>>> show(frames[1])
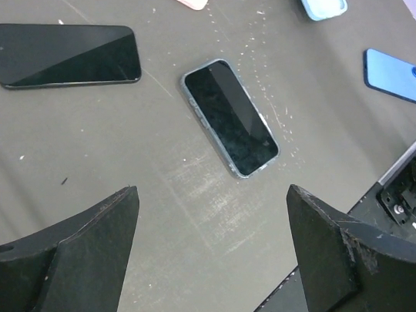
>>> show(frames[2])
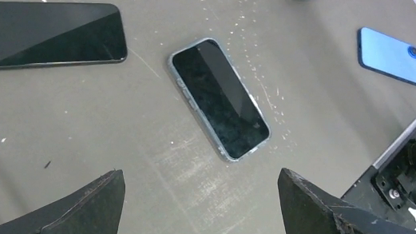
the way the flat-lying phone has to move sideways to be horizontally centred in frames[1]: right.
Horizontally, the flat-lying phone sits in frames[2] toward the left.
